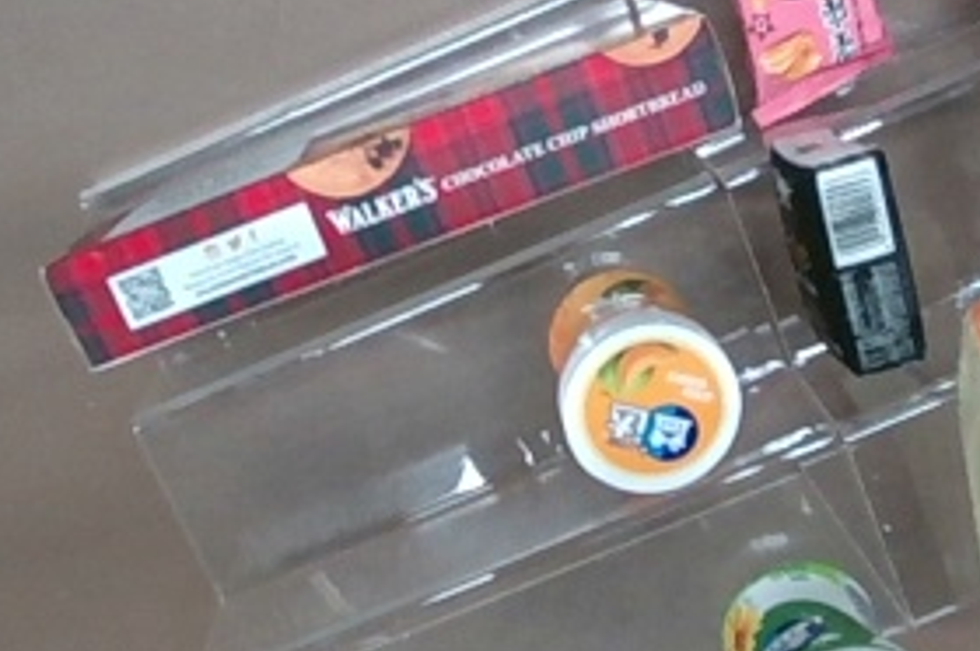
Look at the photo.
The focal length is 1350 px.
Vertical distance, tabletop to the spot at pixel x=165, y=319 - 11.0 cm
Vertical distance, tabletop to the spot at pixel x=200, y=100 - 0.0 cm
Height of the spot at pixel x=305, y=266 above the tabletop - 11.0 cm
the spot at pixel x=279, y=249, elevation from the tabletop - 11.0 cm
